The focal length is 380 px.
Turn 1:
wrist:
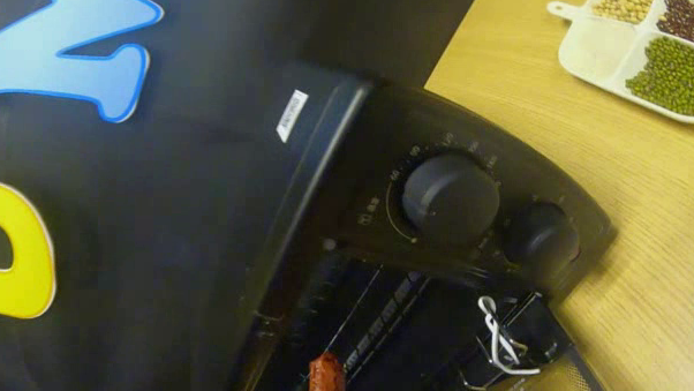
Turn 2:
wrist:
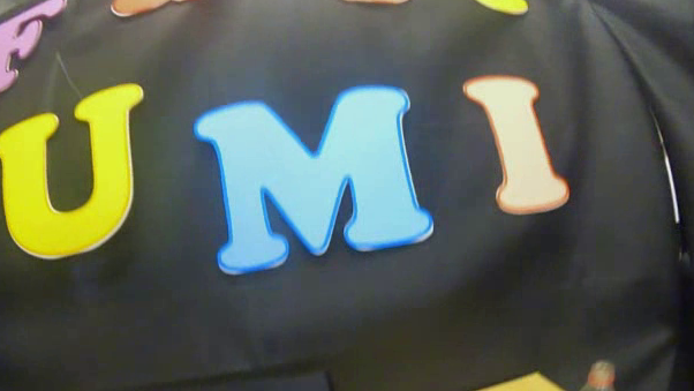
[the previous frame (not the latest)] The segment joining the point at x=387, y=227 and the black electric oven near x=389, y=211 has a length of 0.008 m.
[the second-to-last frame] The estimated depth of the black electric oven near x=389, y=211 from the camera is 0.137 m.
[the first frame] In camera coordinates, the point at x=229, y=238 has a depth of 0.464 m.
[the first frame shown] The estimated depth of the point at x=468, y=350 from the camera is 0.199 m.
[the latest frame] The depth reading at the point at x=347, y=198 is 0.570 m.
